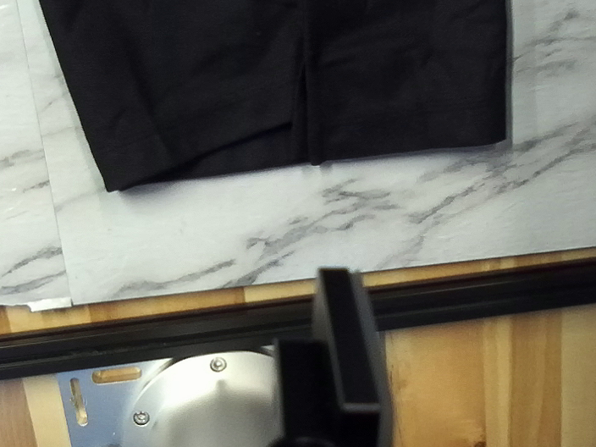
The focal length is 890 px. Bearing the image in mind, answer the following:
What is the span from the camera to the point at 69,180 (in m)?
0.47

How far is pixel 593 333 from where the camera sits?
530mm

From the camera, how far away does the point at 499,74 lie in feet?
1.52

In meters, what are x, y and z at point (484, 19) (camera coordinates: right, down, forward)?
(0.091, -0.100, 0.457)

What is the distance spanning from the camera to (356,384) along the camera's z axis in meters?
0.11

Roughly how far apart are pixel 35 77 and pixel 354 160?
0.558 feet

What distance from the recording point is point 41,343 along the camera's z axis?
1.592 ft

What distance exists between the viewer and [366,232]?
492 millimetres

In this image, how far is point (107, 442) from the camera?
20.21 inches

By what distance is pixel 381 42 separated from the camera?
0.46 meters

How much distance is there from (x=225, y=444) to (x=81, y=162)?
0.17 metres

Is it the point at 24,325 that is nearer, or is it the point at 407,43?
the point at 407,43

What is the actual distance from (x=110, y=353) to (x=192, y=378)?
4.8 centimetres

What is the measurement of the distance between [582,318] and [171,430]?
0.24 metres

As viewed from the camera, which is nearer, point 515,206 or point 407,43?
point 407,43

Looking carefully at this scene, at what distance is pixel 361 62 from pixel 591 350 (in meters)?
0.22

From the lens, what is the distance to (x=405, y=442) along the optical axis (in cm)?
54.0

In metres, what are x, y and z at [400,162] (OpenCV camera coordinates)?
(0.054, -0.032, 0.483)

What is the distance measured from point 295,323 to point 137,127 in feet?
0.47

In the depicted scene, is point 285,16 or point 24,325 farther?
point 24,325

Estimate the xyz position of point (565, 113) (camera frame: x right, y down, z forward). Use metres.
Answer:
(0.139, -0.057, 0.484)
